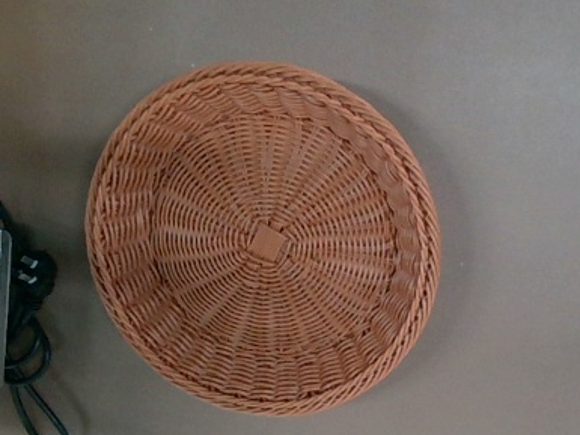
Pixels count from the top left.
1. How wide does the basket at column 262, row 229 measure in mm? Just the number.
287
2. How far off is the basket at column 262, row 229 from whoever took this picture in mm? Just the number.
503
